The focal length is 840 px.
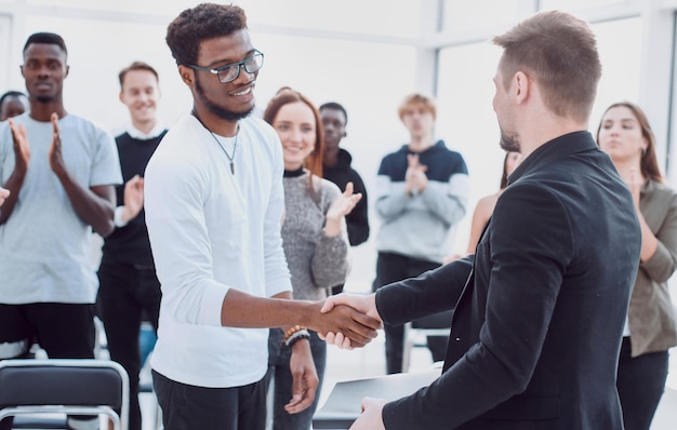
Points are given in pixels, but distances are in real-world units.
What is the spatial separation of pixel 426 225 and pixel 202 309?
10.3 feet

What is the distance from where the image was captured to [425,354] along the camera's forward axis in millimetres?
5969

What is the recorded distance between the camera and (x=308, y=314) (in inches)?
79.9

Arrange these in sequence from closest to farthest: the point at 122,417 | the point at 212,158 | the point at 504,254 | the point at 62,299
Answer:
the point at 504,254
the point at 212,158
the point at 122,417
the point at 62,299

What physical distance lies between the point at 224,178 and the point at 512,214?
860 millimetres

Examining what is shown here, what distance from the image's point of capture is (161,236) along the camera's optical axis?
1.93m

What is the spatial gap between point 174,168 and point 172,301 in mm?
311

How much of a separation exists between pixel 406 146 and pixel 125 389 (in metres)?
2.94

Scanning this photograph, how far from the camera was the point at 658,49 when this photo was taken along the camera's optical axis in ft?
13.6

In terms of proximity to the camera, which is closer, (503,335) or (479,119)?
(503,335)

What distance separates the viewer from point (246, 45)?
210 cm

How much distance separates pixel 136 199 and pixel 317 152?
0.88m

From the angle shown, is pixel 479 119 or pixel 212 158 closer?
pixel 212 158

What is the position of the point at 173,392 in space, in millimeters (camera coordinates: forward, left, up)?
(2033, 399, -431)

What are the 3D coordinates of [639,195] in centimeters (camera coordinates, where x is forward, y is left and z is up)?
(318, -114, 8)

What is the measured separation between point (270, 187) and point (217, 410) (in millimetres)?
601

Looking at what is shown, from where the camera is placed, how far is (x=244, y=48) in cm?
209

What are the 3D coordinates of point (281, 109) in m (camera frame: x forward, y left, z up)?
(3.35, 0.23, 0.42)

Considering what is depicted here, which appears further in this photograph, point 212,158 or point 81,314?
point 81,314

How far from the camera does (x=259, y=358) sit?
2107 mm

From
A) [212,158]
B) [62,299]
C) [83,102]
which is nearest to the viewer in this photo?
[212,158]

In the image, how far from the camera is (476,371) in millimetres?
1399

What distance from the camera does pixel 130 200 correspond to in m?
3.70
